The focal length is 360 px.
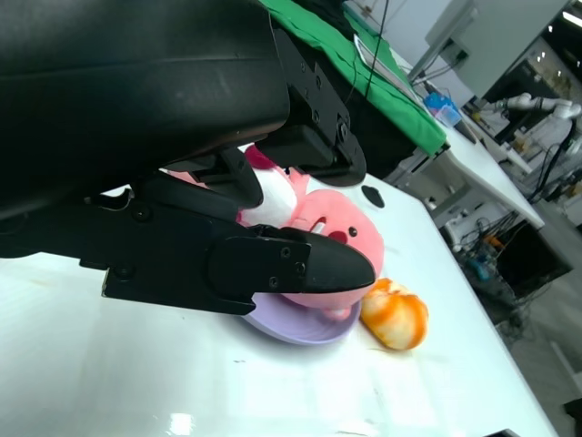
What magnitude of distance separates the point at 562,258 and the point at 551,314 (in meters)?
1.09

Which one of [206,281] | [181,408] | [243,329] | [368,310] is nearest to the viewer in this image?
[206,281]

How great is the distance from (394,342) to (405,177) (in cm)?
76.6

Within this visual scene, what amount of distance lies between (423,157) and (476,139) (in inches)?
25.66

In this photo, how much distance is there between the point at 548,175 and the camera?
2.23 metres

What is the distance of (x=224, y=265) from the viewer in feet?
0.33

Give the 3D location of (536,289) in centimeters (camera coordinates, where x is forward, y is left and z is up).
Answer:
(241.4, -162.9, -47.7)

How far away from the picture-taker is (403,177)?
1106 mm

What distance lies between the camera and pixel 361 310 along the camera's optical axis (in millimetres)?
438

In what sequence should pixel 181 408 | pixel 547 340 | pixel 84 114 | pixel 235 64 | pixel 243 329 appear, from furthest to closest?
pixel 547 340, pixel 243 329, pixel 181 408, pixel 235 64, pixel 84 114

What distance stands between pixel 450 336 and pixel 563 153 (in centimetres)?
223.4

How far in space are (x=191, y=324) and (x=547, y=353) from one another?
9.907ft

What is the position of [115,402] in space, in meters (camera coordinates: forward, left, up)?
(0.234, 0.119, -0.121)

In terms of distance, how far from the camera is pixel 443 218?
4.819 ft

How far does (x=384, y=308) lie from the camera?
42.9cm

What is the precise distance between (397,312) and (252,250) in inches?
14.23

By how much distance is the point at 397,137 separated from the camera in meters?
1.01

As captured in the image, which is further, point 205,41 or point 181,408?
point 181,408

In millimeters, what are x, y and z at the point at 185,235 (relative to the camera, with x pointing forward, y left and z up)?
(91, 28, -4)

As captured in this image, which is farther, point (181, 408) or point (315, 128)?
point (181, 408)

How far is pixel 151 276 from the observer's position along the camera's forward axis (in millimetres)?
87

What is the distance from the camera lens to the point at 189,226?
9.1cm
